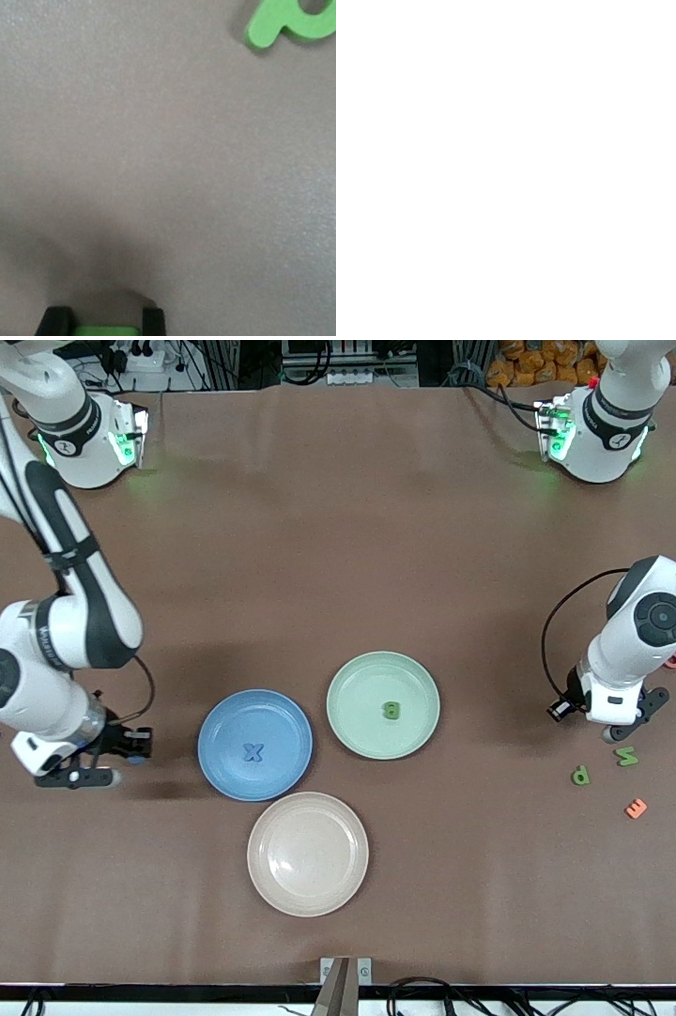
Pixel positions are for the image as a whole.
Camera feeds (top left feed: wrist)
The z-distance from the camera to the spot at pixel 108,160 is 6.0 inches.
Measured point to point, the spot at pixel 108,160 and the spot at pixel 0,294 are 2.2 inches apart.
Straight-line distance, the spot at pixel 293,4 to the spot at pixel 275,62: 0.7 inches.
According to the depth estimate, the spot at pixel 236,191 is 6.2 inches from the camera.
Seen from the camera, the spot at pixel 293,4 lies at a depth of 5.7 inches.
